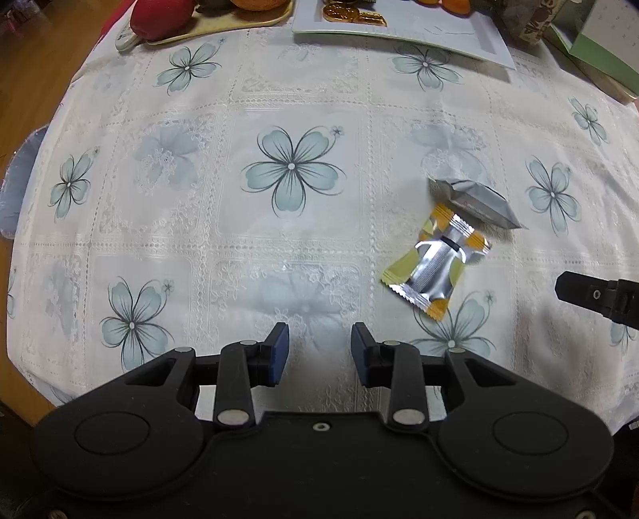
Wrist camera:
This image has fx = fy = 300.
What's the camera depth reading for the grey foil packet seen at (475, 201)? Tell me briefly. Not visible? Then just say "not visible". Roughly 19.9 centimetres from the viewpoint.
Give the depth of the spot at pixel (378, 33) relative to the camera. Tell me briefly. That's 23.5 centimetres.
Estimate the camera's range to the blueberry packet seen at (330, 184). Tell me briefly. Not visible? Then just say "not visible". not visible
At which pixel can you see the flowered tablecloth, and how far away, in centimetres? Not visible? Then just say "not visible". (291, 175), 22.9 centimetres
